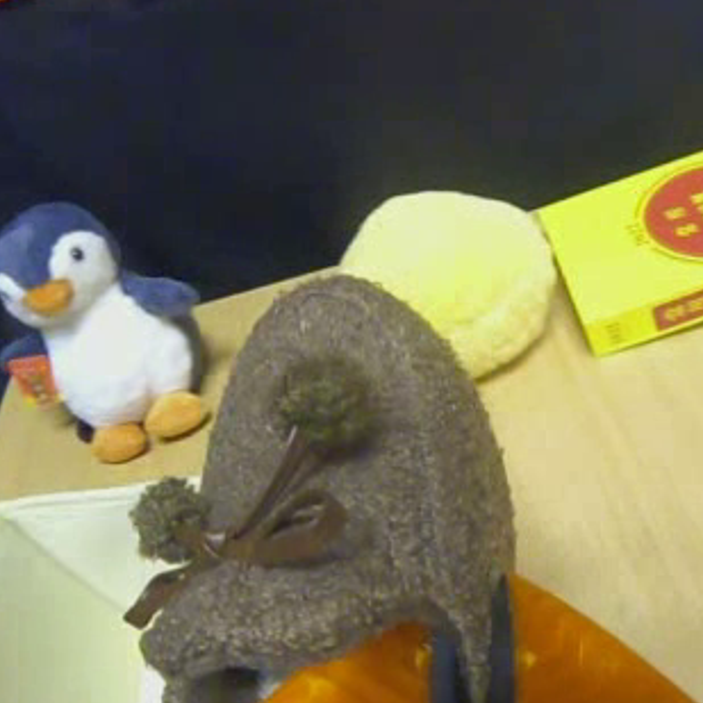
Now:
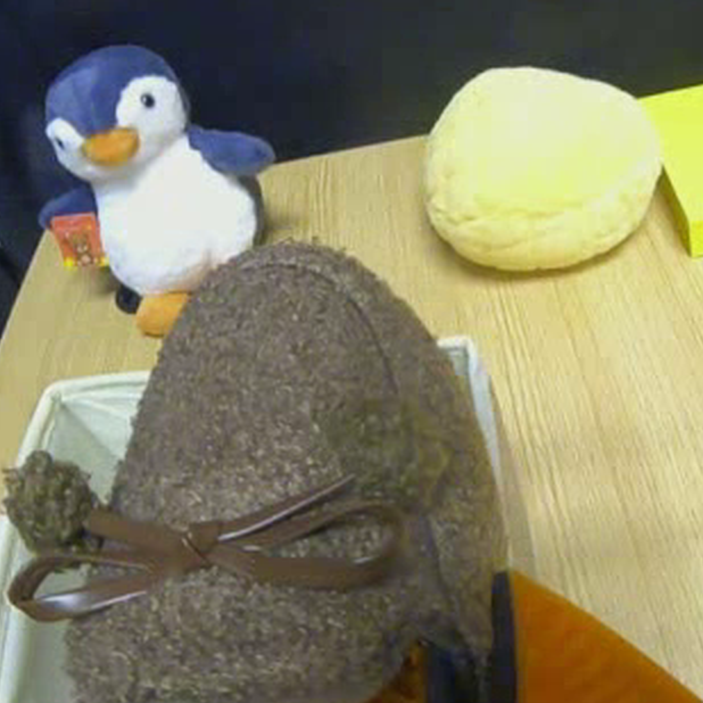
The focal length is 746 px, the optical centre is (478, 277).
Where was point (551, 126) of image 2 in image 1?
[450, 245]
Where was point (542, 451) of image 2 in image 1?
hidden
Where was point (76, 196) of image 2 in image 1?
[28, 341]
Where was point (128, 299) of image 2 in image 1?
[85, 430]
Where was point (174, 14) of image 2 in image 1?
[103, 165]
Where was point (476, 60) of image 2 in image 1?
[379, 190]
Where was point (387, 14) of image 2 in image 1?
[303, 145]
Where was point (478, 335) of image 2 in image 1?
hidden
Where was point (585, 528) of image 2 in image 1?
hidden
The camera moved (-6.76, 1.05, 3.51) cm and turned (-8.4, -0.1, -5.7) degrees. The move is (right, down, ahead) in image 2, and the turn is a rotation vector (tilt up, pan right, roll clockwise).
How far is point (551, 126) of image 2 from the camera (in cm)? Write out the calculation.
Match in image 1: (450, 245)
Lens distortion: too large to triangulate
Depth ~ 46.2 cm
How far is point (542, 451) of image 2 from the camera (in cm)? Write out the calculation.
Match in image 1: hidden, so can't triangulate
Depth ~ 41.8 cm
